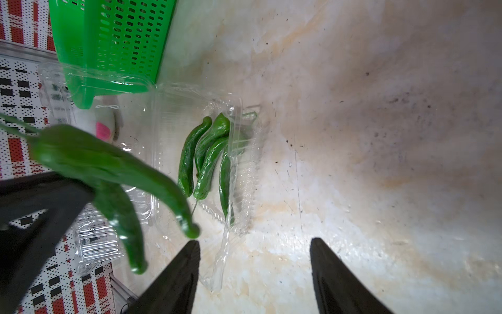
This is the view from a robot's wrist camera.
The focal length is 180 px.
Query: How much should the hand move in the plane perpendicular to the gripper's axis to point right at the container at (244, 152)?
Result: Left 9 mm and up 1 mm
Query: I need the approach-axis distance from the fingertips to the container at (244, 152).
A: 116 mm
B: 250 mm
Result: A
